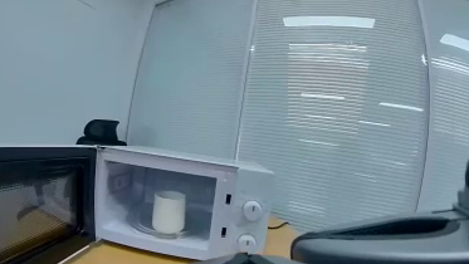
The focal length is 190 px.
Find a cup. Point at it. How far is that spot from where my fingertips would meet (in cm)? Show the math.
Where the fingertips would meet: pixel (261, 244), depth ~ 11.0 cm
Cup: pixel (169, 211), depth ~ 45.1 cm
Forward = object depth - fingertip depth = 45.1 - 11.0 = 34.1 cm
Right of the fingertips ~ -20.8 cm
Down from the fingertips ~ 8.4 cm
Distance = sqrt(forward**2 + right**2 + down**2) = sqrt(34.1**2 + (-20.8)**2 + 8.4**2) = 40.8 cm
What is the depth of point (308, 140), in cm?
109.0
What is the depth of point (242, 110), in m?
1.244
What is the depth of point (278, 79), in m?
1.155
